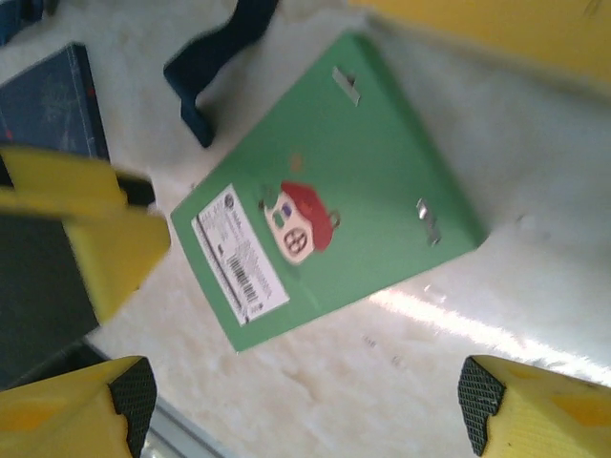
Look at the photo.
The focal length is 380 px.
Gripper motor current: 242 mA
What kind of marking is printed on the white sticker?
A barcode with small text
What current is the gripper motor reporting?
242 mA
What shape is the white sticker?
Rectangular
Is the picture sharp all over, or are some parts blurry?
It is somewhat soft overall, with noticeable blur near the edges.
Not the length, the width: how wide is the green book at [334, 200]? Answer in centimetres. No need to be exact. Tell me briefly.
9 cm
